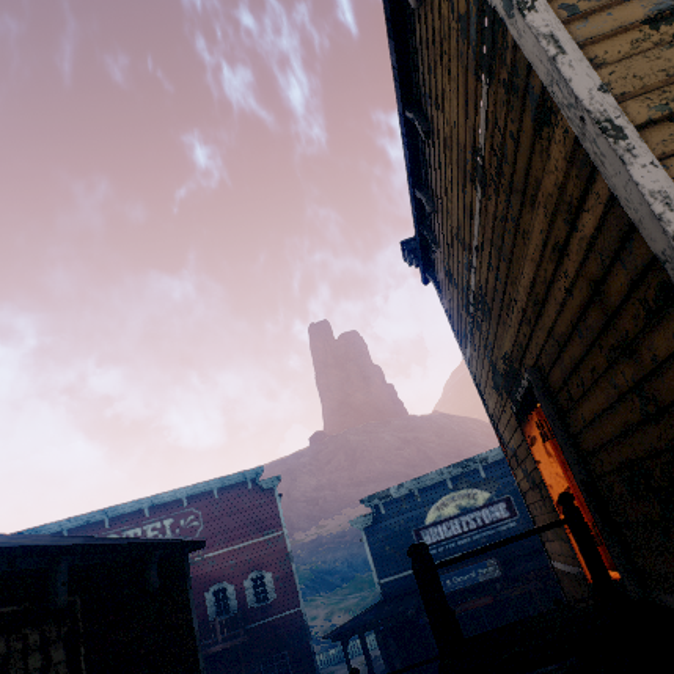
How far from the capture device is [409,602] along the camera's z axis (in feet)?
71.9

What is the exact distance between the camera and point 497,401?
8.45 meters

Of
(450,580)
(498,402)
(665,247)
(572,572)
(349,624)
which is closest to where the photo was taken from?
(665,247)

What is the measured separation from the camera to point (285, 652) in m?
26.2

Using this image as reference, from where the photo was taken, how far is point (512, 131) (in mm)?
3689

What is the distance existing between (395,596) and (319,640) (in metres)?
25.1

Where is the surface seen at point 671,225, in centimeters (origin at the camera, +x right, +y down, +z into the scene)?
(158, -53, 225)

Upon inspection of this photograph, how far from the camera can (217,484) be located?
29435 mm

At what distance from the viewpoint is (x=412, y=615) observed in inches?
823

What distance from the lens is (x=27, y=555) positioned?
16.9 feet

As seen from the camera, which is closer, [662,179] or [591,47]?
[662,179]

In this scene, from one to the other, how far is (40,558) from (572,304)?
5.84 meters

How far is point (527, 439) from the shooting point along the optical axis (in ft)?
21.6

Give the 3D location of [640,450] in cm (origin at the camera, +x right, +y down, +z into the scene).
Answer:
(215, 79, 337)

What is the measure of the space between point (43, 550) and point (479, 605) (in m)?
19.6

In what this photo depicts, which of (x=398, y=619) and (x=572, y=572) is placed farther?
(x=398, y=619)

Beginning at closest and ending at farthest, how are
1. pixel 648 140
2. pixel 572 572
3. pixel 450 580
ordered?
pixel 648 140 → pixel 572 572 → pixel 450 580

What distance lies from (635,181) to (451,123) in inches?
130

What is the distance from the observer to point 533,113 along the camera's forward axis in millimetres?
3240

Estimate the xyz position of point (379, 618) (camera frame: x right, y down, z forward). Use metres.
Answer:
(1.94, 12.15, 21.60)

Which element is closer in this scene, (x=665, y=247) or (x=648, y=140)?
(x=665, y=247)

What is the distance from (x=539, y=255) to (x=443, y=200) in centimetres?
330

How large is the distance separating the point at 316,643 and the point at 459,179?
47241 millimetres
